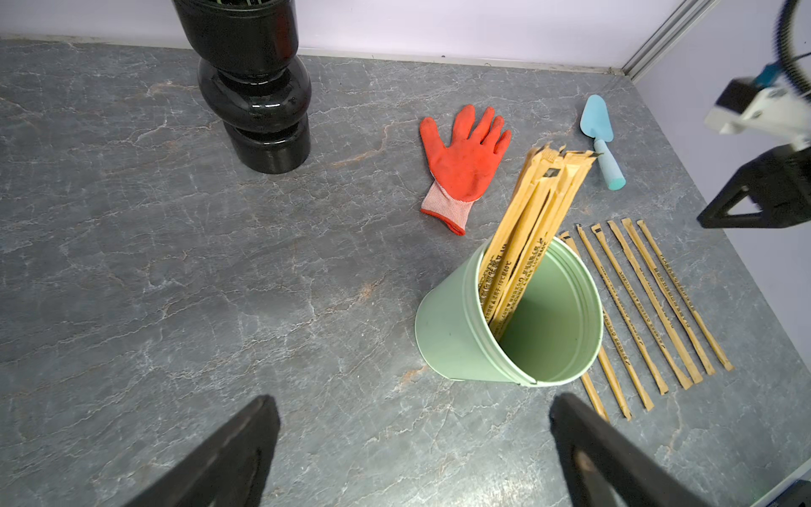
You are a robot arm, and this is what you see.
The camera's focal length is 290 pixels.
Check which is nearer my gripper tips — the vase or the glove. vase
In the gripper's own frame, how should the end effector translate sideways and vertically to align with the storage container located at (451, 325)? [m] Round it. right by 0.03 / down by 0.06
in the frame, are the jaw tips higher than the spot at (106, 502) yes
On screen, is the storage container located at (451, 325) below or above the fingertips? above
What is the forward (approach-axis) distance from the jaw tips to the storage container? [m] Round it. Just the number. 0.11
